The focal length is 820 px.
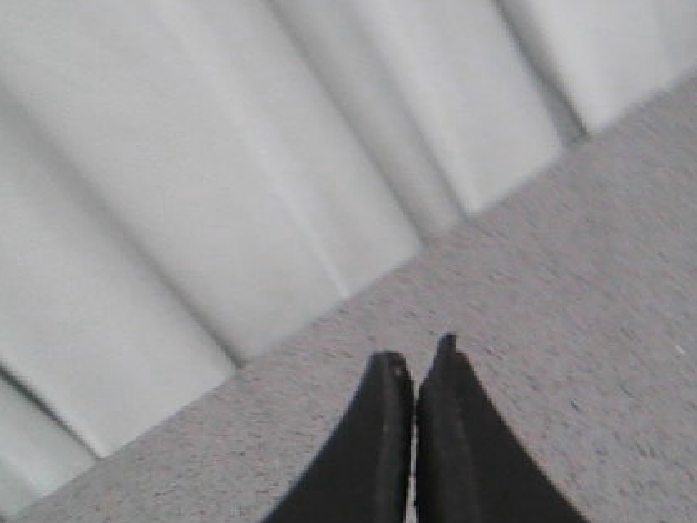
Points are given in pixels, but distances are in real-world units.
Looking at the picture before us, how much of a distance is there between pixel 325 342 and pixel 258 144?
0.491 feet

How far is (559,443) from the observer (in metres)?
0.429

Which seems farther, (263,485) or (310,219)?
(310,219)

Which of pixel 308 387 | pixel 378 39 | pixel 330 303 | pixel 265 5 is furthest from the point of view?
pixel 330 303

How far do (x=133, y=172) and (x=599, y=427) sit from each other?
1.024 feet

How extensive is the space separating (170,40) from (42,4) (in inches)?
2.83

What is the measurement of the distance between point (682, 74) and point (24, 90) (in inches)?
17.96

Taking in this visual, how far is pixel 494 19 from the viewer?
1.767 feet

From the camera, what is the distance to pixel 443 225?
0.601 metres

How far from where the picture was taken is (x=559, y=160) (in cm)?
59.7

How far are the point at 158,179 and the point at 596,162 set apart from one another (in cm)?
30.2

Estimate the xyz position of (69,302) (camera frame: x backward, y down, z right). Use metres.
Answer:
(-0.509, 0.023, -0.164)

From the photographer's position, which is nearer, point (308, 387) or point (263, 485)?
point (263, 485)

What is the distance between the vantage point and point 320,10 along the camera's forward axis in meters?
0.503

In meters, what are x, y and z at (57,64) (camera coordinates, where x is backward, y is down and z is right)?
(-0.478, -0.113, -0.165)

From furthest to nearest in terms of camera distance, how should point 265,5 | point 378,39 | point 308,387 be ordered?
point 308,387, point 378,39, point 265,5

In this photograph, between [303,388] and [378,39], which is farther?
[303,388]

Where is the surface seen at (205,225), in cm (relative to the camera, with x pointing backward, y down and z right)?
(-54.4, -2.4, -9.3)

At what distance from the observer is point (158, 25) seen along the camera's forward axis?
0.448m

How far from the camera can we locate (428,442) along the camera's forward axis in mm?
96

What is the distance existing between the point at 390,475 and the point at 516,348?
41.6 cm

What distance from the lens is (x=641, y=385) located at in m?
0.432

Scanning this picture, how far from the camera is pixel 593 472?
41.1cm
